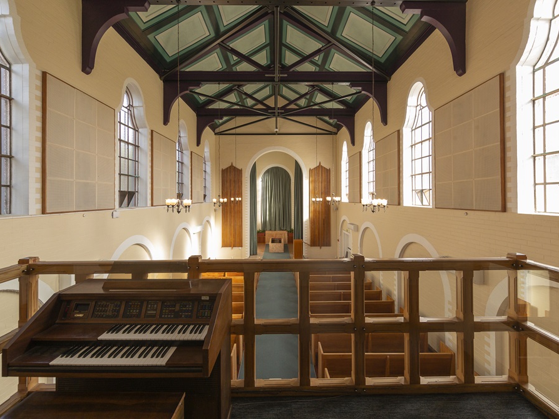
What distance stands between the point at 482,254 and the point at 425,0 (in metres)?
3.69

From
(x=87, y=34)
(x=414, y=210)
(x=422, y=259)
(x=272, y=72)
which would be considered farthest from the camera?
(x=272, y=72)

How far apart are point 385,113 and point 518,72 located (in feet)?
14.3

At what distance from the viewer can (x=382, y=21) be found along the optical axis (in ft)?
21.2

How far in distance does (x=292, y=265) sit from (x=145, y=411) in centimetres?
114

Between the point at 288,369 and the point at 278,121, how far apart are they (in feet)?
35.5

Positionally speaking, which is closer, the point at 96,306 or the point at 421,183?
the point at 96,306

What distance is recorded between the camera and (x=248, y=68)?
10.2 meters

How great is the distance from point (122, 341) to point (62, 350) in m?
0.30

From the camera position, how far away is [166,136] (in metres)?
8.30

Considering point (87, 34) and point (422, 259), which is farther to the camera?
point (87, 34)

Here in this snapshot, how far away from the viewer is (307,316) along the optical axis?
7.50 ft

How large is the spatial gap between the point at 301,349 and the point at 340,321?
0.33 meters

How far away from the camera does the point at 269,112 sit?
11.2 meters

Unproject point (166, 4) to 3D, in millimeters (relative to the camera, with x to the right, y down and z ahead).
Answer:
(-1735, -3135, 5096)

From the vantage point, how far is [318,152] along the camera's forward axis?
1477 centimetres

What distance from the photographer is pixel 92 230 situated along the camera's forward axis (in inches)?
193

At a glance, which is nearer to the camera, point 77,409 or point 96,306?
point 77,409

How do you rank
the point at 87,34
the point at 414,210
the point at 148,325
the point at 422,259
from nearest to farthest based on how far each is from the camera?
the point at 148,325 < the point at 422,259 < the point at 87,34 < the point at 414,210

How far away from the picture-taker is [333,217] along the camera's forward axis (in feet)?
49.2

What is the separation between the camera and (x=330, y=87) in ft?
35.5

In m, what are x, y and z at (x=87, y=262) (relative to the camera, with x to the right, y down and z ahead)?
(-1.26, 0.35, 2.16)

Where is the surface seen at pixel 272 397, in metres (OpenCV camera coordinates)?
(-0.05, 1.27, 2.27)
